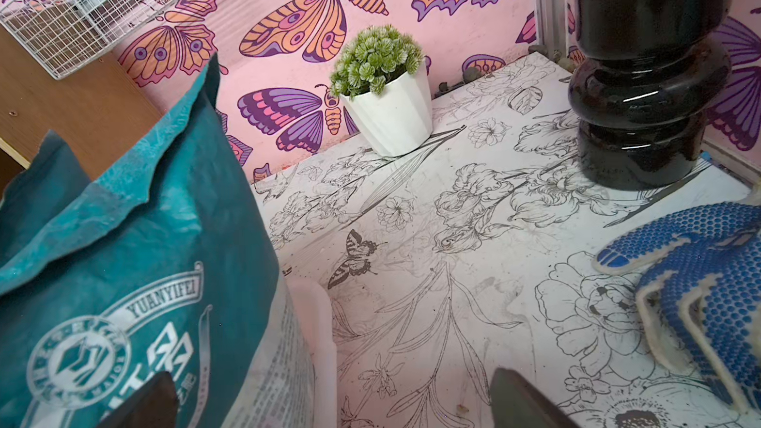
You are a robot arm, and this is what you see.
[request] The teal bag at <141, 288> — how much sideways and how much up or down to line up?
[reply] 6.3 cm to the left, 1.9 cm up
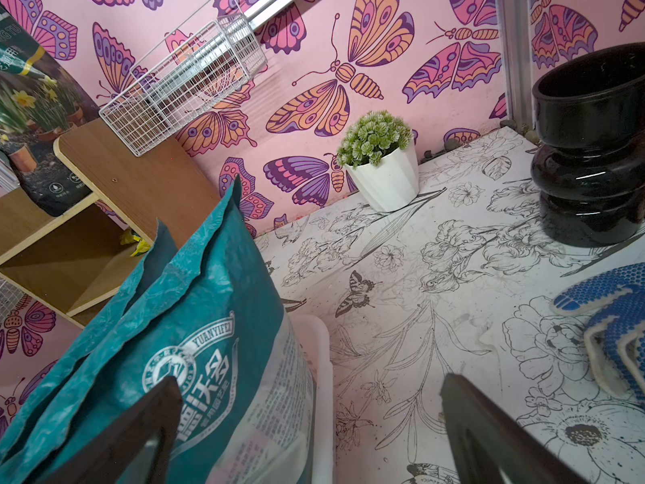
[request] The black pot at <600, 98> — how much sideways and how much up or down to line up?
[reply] 24.7 cm to the right, 8.4 cm up
